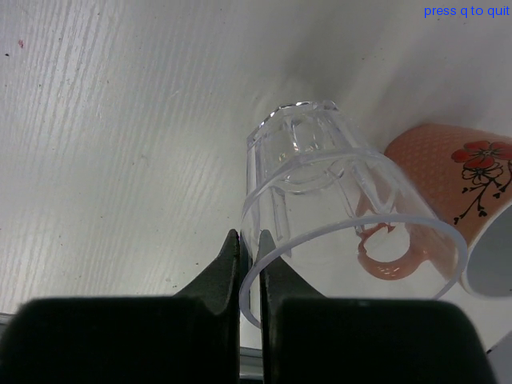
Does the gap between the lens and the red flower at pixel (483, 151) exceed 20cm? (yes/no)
no

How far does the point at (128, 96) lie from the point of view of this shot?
I'd estimate 18.0cm.

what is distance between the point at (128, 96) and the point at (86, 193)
My estimate is 7.3cm.

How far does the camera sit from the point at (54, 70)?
The depth is 16.7cm.

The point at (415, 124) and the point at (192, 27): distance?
Estimated: 16.3cm.

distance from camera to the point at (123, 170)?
20.2cm from the camera.

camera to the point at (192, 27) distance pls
Maybe 16.8cm.

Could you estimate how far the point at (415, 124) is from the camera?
Roughly 22.2cm.

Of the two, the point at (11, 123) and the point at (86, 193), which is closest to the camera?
The point at (11, 123).

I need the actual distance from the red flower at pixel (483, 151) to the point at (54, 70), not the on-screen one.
About 23.0cm.

